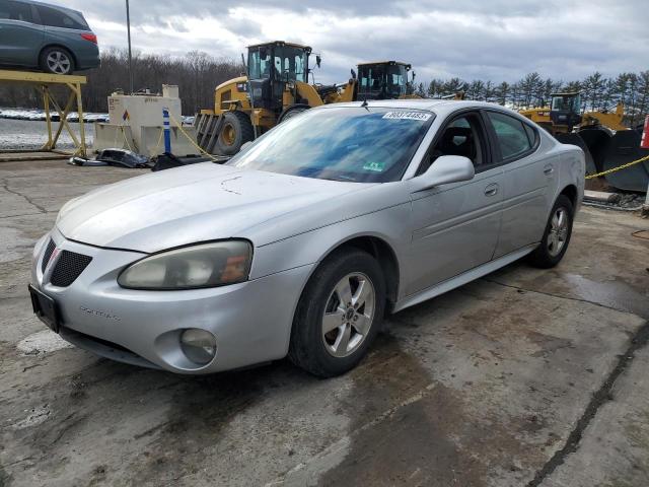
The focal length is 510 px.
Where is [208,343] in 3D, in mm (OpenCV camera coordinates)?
(-510, 438, 2252)

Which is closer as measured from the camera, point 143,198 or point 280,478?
point 280,478

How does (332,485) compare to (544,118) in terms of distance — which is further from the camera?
(544,118)

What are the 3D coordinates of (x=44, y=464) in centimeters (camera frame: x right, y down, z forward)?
(-115, 90, 210)

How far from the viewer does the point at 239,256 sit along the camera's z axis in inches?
88.6

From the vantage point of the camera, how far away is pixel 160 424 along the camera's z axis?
2.36m

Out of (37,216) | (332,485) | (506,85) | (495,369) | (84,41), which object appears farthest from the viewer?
(506,85)

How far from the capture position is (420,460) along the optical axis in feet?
7.09

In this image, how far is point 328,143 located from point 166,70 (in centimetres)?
7844

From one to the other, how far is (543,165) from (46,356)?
3.92 m

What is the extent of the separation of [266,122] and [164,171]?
1176 cm

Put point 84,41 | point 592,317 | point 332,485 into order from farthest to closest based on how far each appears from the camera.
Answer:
point 84,41 → point 592,317 → point 332,485

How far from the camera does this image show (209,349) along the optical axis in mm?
2271

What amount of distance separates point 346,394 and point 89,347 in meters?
1.26

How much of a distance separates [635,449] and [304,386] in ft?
5.08

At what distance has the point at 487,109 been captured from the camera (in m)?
3.98

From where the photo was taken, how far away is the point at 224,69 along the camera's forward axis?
240ft

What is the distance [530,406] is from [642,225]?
575 cm

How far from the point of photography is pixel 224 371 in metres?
2.35

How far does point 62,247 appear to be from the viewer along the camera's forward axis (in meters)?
2.46

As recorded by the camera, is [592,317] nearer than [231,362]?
No

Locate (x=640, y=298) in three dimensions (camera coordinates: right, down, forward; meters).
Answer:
(2.55, 0.45, 4.14)

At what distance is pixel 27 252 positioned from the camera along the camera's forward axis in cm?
498
